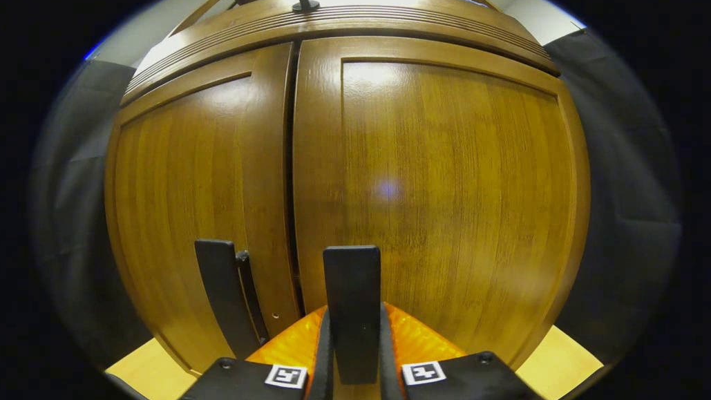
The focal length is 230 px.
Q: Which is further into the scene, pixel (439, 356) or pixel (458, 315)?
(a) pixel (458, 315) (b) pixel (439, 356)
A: a
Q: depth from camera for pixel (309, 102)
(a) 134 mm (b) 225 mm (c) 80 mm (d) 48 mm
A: a
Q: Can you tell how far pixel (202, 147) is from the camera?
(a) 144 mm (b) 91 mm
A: a
